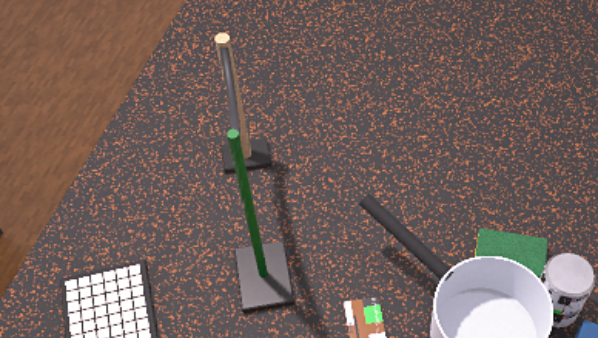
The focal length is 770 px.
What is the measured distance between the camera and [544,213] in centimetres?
125.7

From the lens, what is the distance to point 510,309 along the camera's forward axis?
3.785 ft

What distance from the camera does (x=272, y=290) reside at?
1.189 metres

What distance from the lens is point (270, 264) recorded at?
47.92 inches

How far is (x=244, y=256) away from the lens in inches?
48.37

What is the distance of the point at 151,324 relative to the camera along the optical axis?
3.841 feet

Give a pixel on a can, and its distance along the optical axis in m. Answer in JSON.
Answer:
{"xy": [567, 286], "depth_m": 1.054}

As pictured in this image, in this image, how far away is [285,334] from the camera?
1.161 metres

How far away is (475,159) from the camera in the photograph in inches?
52.43
